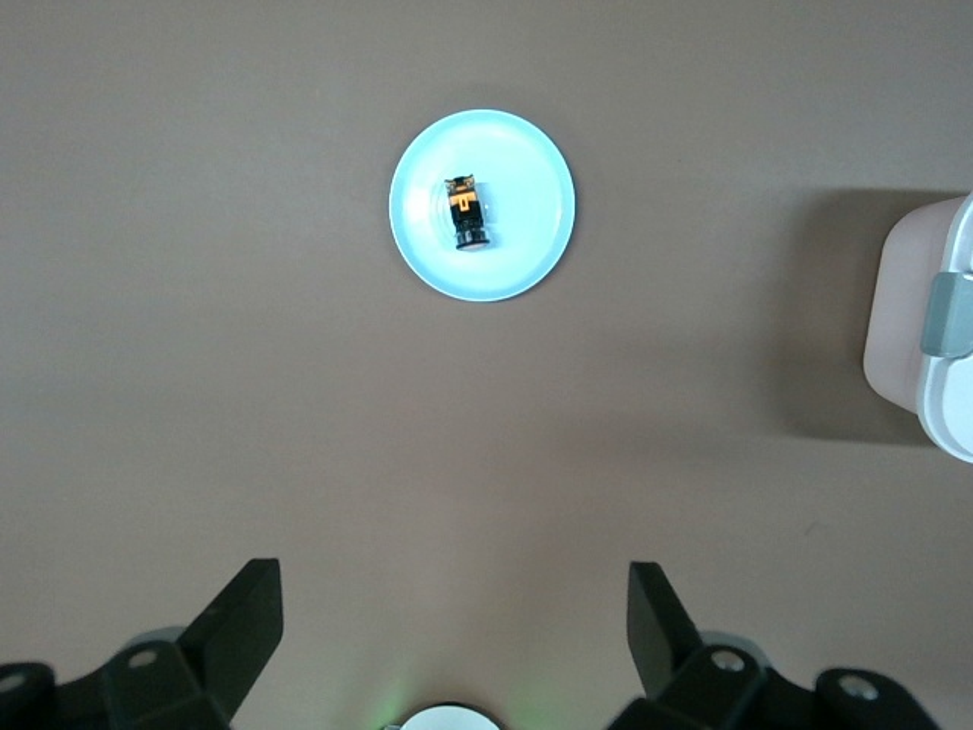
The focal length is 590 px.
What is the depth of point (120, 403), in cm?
66.4
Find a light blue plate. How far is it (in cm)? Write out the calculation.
Location: (525, 186)
Endpoints: (481, 110), (481, 300)
Apparent span = 300 − 110 = 190 px
True span ≈ 18.5 cm
Depth = focal length × true span ÷ apparent span = 590 × 18.5 ÷ 190 = 57.4 cm
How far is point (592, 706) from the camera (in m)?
0.70
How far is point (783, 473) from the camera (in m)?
0.64
